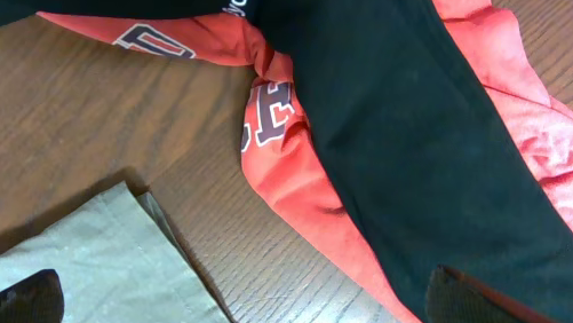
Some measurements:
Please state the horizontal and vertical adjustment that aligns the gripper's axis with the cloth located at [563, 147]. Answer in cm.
right 21.7 / down 2.3
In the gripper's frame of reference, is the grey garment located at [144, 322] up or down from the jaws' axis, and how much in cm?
down 13.0
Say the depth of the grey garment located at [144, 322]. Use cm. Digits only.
24.8
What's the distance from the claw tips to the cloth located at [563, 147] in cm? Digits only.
27.1
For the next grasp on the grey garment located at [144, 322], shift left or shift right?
left
